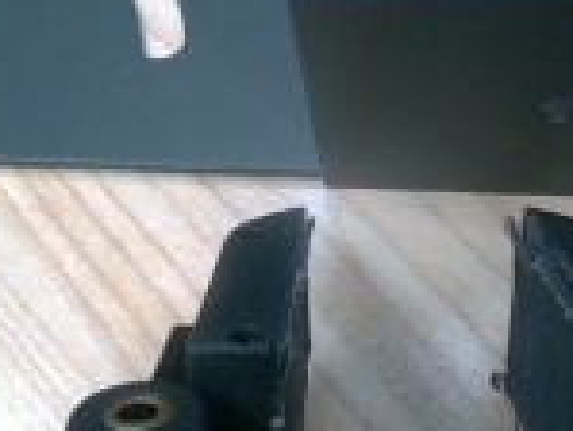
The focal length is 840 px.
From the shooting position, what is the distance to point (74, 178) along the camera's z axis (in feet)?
0.448

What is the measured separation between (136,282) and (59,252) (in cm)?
1.4

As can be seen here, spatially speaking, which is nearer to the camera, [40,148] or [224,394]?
[224,394]

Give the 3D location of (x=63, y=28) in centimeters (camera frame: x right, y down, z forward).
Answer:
(-4.0, -3.3, 15.4)

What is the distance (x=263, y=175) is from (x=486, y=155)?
0.116 feet

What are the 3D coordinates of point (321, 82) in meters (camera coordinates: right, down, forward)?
(0.004, -0.017, 0.106)

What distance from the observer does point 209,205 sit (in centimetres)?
13.0

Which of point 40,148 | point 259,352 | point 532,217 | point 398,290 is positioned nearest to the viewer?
point 259,352

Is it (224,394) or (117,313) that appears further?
(117,313)

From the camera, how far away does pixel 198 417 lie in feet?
0.219

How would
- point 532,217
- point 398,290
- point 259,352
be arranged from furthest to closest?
point 398,290 → point 532,217 → point 259,352

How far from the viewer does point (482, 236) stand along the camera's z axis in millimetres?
120

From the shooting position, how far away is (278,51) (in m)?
0.143

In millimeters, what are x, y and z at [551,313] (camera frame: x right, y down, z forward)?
(26, 10, 80)

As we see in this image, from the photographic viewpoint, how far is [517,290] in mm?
89

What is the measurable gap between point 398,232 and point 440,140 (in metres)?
0.016

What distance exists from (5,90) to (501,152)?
3.39 inches

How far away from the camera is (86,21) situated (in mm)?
154

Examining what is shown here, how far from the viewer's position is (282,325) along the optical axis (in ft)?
0.234

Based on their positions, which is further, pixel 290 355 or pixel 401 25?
pixel 401 25

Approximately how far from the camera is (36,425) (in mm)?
116

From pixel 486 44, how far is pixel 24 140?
80 mm
